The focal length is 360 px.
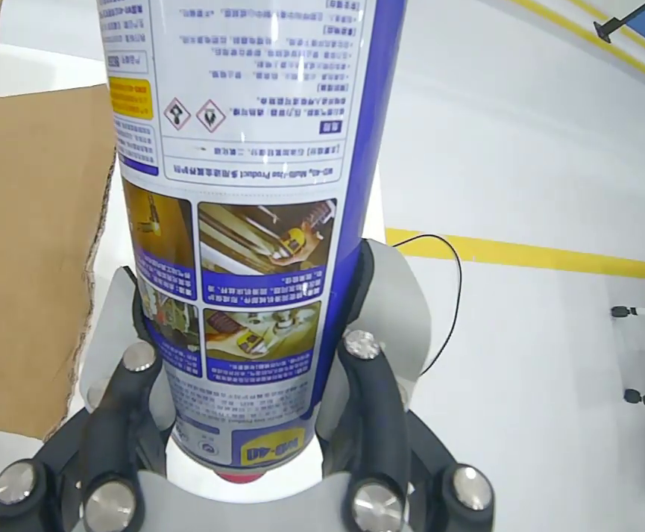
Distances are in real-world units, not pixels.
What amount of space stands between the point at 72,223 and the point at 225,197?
19.3 centimetres

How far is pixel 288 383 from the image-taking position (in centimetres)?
9.6

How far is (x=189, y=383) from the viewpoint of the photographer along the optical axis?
0.09 metres

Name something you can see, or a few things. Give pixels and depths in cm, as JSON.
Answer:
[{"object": "spray can", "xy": [254, 77], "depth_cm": 5.7}]

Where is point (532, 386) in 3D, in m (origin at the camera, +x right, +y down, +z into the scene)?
(0.789, 0.465, 1.512)

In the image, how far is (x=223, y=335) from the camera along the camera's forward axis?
0.08m

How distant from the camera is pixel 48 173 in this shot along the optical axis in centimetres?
20.8

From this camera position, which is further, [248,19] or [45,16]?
[45,16]

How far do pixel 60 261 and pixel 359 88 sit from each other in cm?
21.5

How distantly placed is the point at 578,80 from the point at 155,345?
2.90 metres

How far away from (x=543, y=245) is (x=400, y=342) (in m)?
1.90

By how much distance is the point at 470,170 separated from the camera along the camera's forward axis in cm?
163.0

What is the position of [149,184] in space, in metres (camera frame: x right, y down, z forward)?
(-0.036, -0.016, 0.069)

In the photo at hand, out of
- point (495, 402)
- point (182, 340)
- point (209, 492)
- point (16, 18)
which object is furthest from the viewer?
point (495, 402)

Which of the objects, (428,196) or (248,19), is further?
(428,196)

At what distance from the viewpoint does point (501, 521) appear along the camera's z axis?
4.305 feet

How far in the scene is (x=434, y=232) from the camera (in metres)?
1.45

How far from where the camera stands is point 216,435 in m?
0.10
